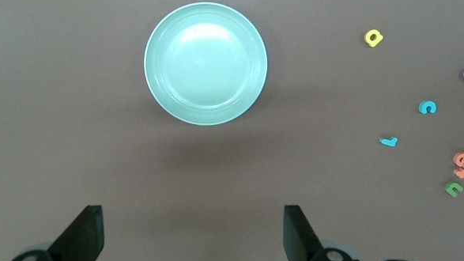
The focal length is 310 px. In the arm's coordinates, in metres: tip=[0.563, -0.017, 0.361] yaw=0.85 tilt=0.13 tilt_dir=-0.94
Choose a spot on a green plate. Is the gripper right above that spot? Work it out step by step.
Green plate: at (206, 57)
Going straight down, the gripper lands at: (213, 87)
Error right in the image ≈ -0.009 m
Error up in the image ≈ 0.051 m
Image right, in the arm's axes = (cos(yaw), sin(yaw)) = (cos(0.85), sin(0.85)) = (0.660, 0.751)
Image up, in the arm's axes = (-sin(yaw), cos(yaw)) = (-0.751, 0.660)
Move = error right * image right + error up * image up = -0.009 * (0.660, 0.751) + 0.051 * (-0.751, 0.660) = (-0.044, 0.027) m
Target = tip + move = (0.563, -0.017) + (-0.044, 0.027) = (0.519, 0.010) m
Length of the move = sqrt((-0.044)^2 + 0.027^2) = 0.052 m
Lined up (within 0.02 m)? 0.052 >= 0.02, so no
